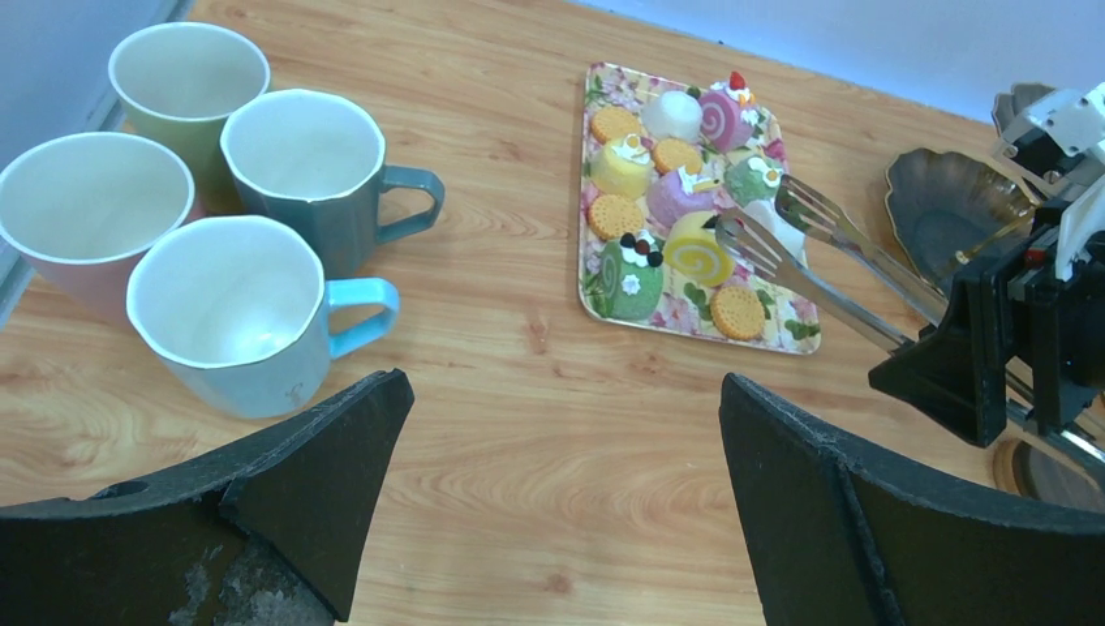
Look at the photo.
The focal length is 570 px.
Locate the white cake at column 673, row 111 in 3D relative to the camera. Output x, y, z in m, where the axes are x right, y down, z forward.
Answer:
0.105, -0.197, 0.535
